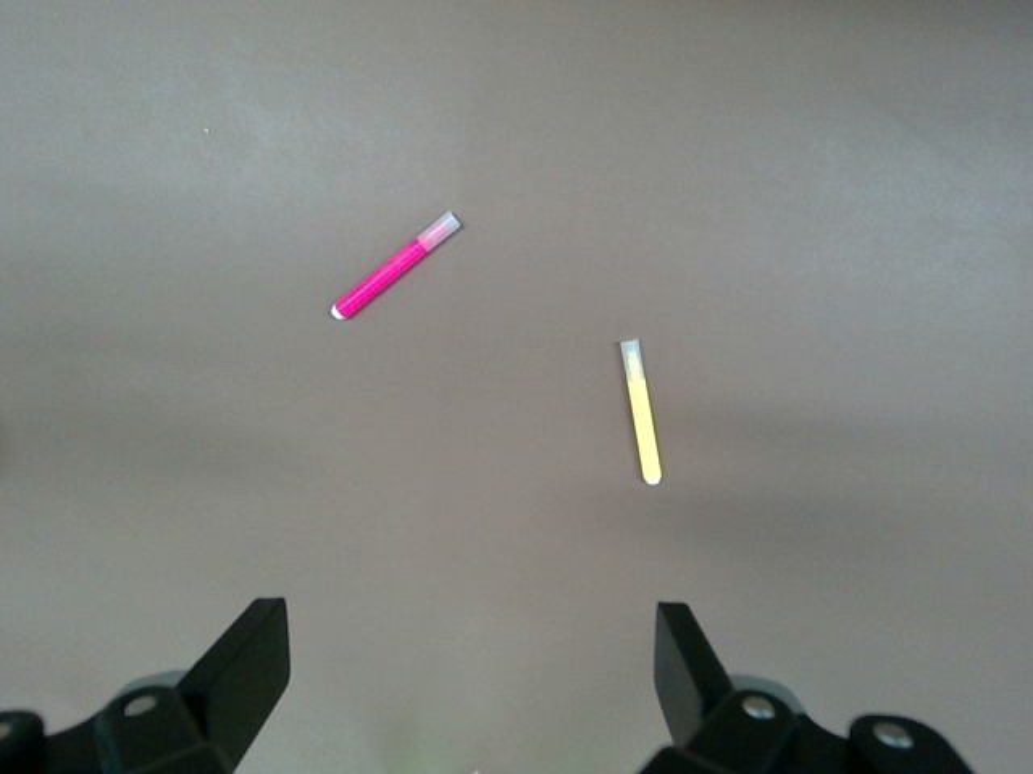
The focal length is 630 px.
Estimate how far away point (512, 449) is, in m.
0.569
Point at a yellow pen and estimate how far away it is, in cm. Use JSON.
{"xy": [630, 347], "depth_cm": 54.4}
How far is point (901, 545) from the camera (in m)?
0.582
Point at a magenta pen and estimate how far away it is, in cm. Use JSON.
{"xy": [381, 278], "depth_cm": 52.8}
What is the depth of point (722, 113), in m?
0.506
